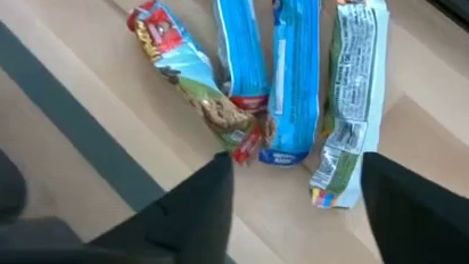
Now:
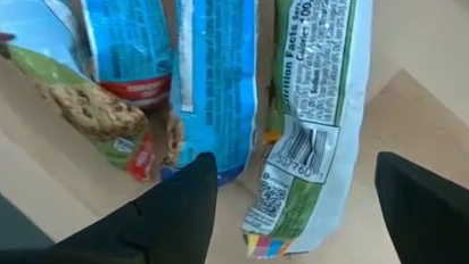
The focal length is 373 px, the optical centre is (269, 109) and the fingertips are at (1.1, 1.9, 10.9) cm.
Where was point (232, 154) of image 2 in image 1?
[303, 141]
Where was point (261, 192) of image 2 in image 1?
[321, 162]
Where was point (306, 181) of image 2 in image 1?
[349, 153]
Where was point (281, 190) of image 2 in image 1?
[334, 159]
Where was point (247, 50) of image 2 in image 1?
[314, 80]
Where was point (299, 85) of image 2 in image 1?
[344, 99]
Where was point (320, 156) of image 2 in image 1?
[357, 138]
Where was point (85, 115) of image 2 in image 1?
[219, 116]
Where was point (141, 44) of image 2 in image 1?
[254, 76]
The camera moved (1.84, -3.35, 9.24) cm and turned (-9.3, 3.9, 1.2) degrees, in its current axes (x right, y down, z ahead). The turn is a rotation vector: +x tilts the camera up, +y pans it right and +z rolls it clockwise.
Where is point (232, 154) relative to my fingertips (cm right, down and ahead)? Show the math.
Same point in image 1: (303, 141)
Lens distortion: small
With the camera's turn undone = (303, 141) rotated by (9.3, -3.9, -1.2) degrees = (277, 80)
Disparity in y = 80 - 154 = -74 px
Pixels from centre = 80 - 109 = -29 px
Depth = (focal length * move down - pixels from centre * move ahead) / disparity = (373 * (-3.35) - (-29) * 9.24) / (-74) = (-1249.55 - (-267.96)) / (-74) = -981.59 / (-74) = 13.3 cm
Right of the camera = (x - centre x) * depth / focal length = (232 - 269) * 13.3 / 373 = -1.3 cm
Down from the camera = (y - centre y) * depth / focal length = (154 - 109) * 13.3 / 373 = 1.6 cm
From the fingertips = (right, down, depth) - fingertips = (-1.3, 1.6, 13.3) - (1.1, 1.9, 10.9) = (-2.4, -0.3, 2.4) cm
Between the fingers? no
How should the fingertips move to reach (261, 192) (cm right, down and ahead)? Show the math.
Same point in image 1: (321, 162)
Lens distortion: small
With the camera's turn undone = (321, 162) rotated by (9.3, -3.9, -1.2) degrees = (295, 100)
Disparity in y = 100 - 192 = -92 px
Pixels from centre = 100 - 109 = -9 px
Depth = (focal length * move down - pixels from centre * move ahead) / disparity = (373 * (-3.35) - (-9) * 9.24) / (-92) = (-1249.55 - (-83.16)) / (-92) = -1166.39 / (-92) = 12.7 cm
Right of the camera = (x - centre x) * depth / focal length = (261 - 269) * 12.7 / 373 = -0.3 cm
Down from the camera = (y - centre y) * depth / focal length = (192 - 109) * 12.7 / 373 = 2.8 cm
From the fingertips = (right, down, depth) - fingertips = (-0.3, 2.8, 12.7) - (1.1, 1.9, 10.9) = (-1.4, 0.9, 1.8) cm
Between the fingers? maybe
